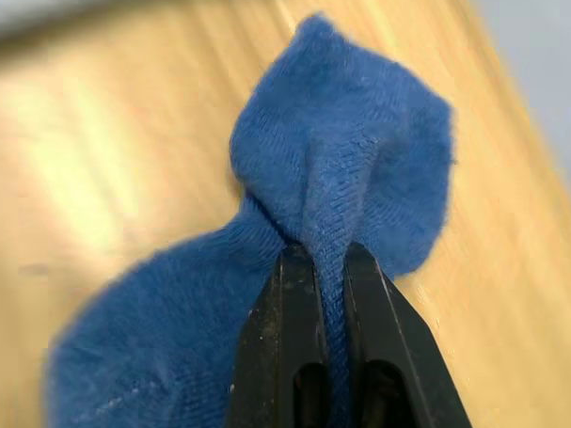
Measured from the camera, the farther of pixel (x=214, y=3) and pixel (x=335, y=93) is pixel (x=214, y=3).
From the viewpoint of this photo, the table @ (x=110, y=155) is 11.7 cm away.
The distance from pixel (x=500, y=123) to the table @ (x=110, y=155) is 19.4 cm.
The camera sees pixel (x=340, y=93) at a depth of 11.2 cm.
